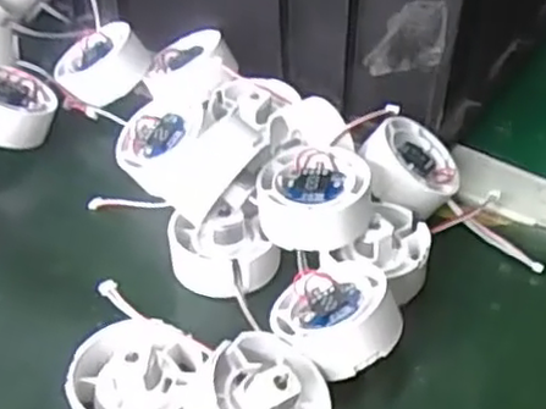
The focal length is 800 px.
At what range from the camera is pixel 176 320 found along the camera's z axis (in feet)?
1.380

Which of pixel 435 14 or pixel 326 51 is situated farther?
pixel 326 51

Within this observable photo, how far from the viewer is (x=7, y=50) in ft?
1.639

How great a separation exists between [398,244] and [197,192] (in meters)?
0.105

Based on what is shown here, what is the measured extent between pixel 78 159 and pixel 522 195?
0.871ft

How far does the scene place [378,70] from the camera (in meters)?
0.454

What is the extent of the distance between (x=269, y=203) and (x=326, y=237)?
1.26 inches

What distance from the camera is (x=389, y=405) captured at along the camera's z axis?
34.7 centimetres

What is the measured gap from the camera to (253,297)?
1.307 ft

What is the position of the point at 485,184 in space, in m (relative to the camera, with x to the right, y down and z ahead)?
(0.124, -0.012, 0.460)

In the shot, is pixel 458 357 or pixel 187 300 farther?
pixel 187 300

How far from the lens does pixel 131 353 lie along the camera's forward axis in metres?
0.333

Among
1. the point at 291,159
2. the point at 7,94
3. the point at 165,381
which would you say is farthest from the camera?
the point at 7,94

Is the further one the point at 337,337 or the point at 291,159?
the point at 291,159

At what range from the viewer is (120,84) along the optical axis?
19.59 inches

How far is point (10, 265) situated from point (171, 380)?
13.4cm

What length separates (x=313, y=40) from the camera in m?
0.482

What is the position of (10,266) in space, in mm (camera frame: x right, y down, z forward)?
(-136, 33, 429)

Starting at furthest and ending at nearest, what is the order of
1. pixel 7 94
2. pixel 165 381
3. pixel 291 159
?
pixel 7 94, pixel 291 159, pixel 165 381

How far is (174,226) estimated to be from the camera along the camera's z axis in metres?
0.403

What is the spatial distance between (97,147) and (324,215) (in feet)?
0.623

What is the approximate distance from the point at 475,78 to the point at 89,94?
0.779 ft

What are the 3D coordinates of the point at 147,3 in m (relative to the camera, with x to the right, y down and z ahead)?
(-0.082, -0.132, 0.542)
